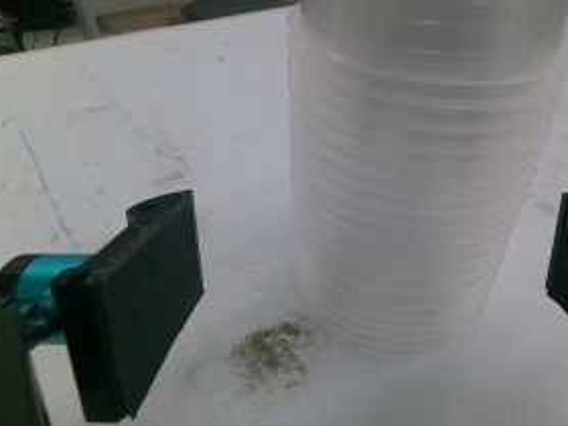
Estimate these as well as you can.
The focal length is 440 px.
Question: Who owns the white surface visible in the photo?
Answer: The photo cannot show that.

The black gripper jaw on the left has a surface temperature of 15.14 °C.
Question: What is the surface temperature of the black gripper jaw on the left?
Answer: 15.14 °C.

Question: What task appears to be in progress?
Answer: The gripper appears to be positioned to grasp the item standing between its jaws.

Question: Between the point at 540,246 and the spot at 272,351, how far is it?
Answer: 12.0 cm

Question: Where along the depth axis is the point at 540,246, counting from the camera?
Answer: 17.5 cm

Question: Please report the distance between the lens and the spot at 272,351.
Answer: 14.7 cm

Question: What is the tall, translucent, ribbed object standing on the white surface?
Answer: It is a stack of nested clear plastic cups or tubs.

